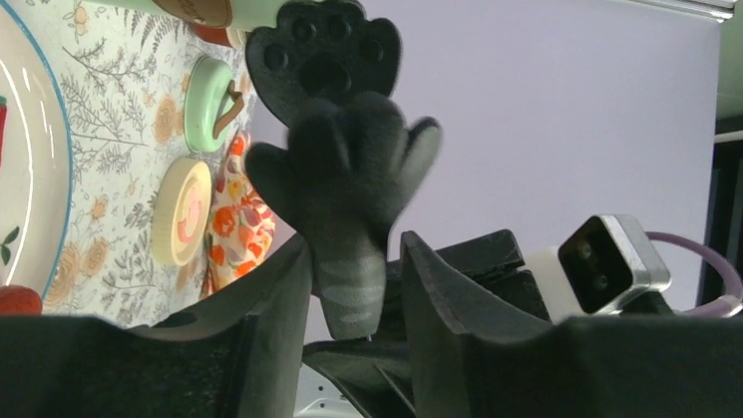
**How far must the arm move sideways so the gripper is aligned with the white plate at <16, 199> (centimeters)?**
About 17.3 cm to the left.

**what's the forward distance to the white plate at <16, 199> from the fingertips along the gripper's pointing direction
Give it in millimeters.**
The white plate at <16, 199> is 49 mm ahead.

